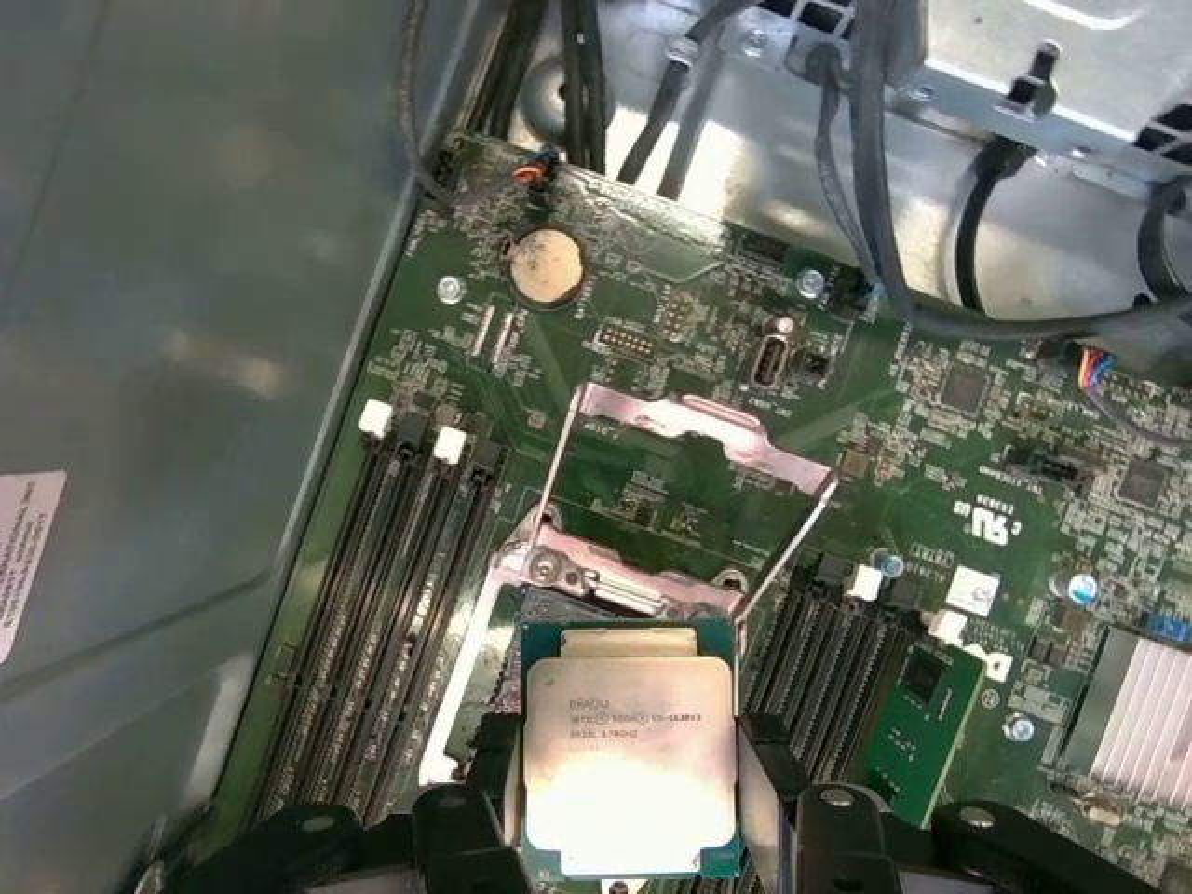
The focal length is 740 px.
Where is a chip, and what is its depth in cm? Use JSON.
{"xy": [965, 382], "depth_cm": 20.9}
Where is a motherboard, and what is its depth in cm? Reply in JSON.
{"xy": [965, 567], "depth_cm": 21.0}
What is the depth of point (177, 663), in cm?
16.5
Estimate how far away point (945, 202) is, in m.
0.220
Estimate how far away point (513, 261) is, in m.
0.202
